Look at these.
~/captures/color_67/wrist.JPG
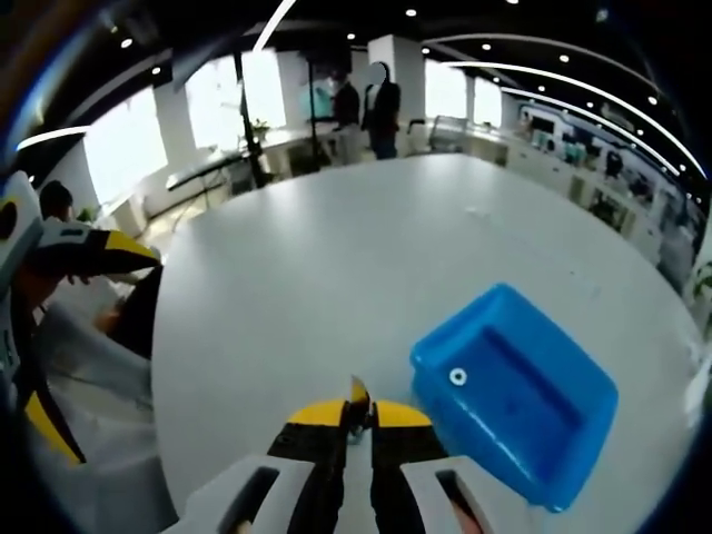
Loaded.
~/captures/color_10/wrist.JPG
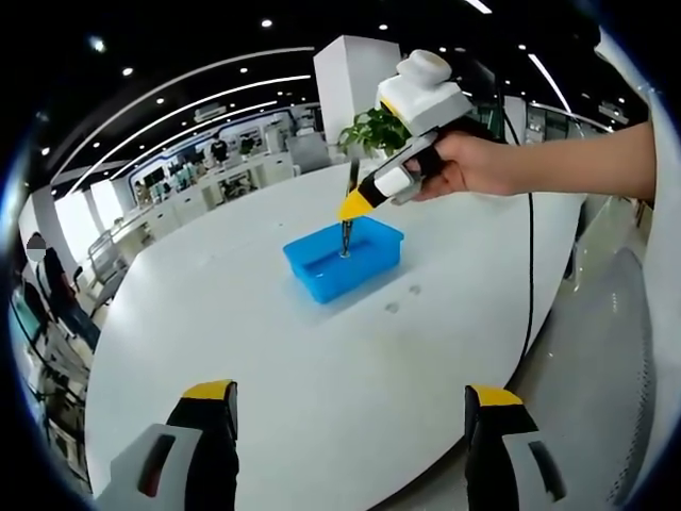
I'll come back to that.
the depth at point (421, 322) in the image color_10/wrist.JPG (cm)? 27.6 centimetres
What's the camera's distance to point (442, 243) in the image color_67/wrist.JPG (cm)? 33.5 centimetres
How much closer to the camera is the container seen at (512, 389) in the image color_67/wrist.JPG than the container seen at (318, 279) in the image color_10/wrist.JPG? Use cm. 13.2 centimetres
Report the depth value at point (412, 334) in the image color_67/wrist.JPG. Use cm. 22.0 centimetres
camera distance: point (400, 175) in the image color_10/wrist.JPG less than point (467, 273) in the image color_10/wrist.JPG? Yes
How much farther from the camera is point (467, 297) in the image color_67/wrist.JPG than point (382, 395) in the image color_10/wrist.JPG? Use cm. 4.2 centimetres
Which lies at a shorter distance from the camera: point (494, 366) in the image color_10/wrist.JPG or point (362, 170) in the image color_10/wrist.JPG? Point (494, 366) in the image color_10/wrist.JPG
